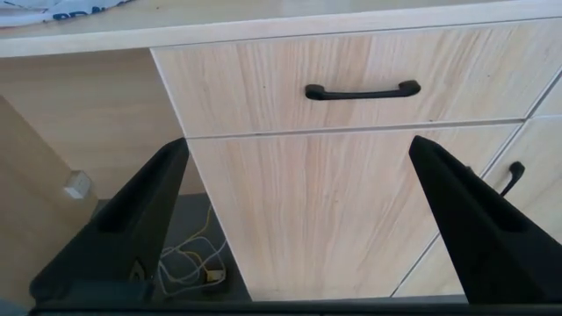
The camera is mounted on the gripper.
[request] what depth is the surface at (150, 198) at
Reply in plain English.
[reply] In camera coordinates, the surface at (150, 198) has a depth of 86 mm.
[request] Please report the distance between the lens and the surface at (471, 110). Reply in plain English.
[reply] The z-distance from the camera to the surface at (471, 110) is 368 mm.
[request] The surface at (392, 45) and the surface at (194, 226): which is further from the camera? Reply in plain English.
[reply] Comparing how far the surface at (392, 45) and the surface at (194, 226) are from the camera, the farther is the surface at (194, 226).
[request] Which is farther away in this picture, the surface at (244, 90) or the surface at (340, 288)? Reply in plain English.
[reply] Between the surface at (244, 90) and the surface at (340, 288), the more distant from the lens is the surface at (340, 288).
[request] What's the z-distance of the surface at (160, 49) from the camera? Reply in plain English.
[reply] The camera sees the surface at (160, 49) at a depth of 281 mm.
